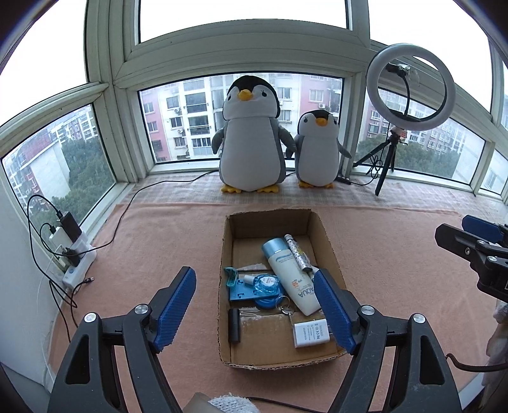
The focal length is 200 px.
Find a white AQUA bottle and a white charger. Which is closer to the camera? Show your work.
White AQUA bottle: at (290, 276), depth ≈ 29.1 cm
White charger: at (311, 334), depth ≈ 22.2 cm
Compare the depths: 22.2 < 29.1
Closer to the camera: white charger
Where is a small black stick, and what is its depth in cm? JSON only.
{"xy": [234, 324], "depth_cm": 24.9}
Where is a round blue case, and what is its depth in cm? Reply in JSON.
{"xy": [269, 303], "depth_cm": 27.5}
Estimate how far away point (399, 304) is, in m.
0.259
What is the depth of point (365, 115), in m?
0.480
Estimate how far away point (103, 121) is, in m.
0.418
